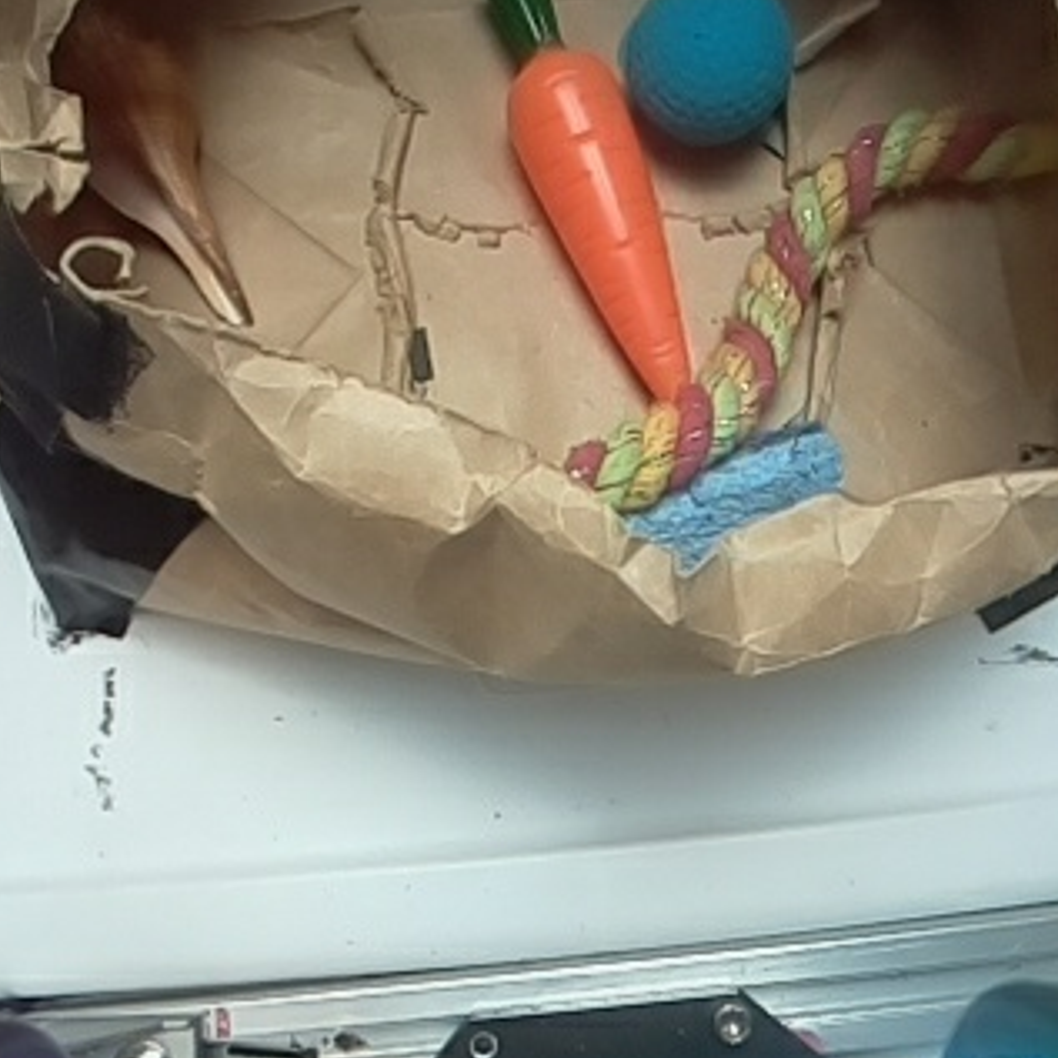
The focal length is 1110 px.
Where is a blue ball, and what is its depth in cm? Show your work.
Location: (692, 88)
Edges: (622, 58), (792, 58)
Span in the image = 792 - 622 = 170 px
Actual span ≈ 4.3 cm
Distance = focal length × actual span / span in the image = 1110 × 4.3 / 170 = 28.1 cm
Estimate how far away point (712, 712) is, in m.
0.288
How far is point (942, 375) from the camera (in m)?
0.279
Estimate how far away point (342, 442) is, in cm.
18.0
